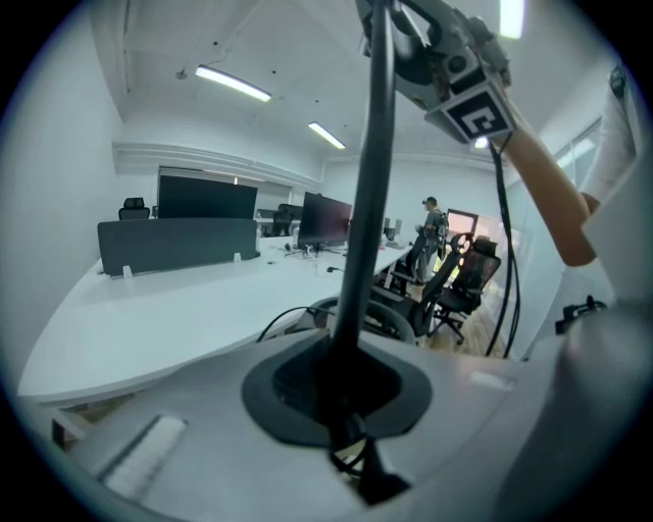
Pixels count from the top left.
Query: Identify the one closer to the camera: the point at x=311, y=162 or the point at x=216, y=245.
a) the point at x=216, y=245
b) the point at x=311, y=162
Result: a) the point at x=216, y=245
Query: From this vantage point, how far off is the point at x=236, y=192?
a) 0.52 meters
b) 0.88 meters
Result: b) 0.88 meters
Query: how about the point at x=192, y=188, is it farther than 0.34 meters from the camera
a) No
b) Yes
Result: b) Yes
Query: Would you say the point at x=439, y=159 sits under 1.2 meters away from the camera?
a) Yes
b) No
Result: b) No
